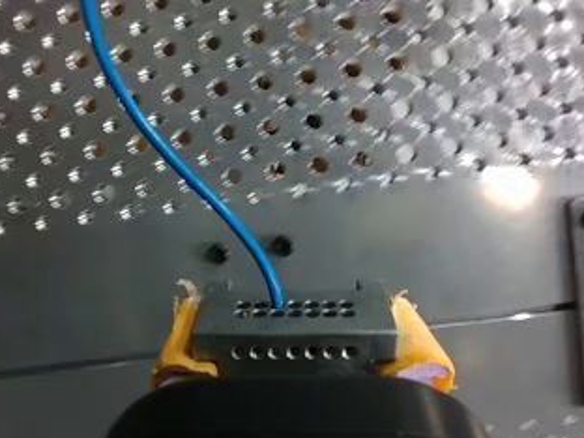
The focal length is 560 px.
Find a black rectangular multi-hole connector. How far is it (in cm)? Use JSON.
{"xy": [324, 335], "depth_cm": 11.2}
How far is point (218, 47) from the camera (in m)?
0.25
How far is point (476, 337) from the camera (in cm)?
26.4
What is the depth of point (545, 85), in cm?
24.9
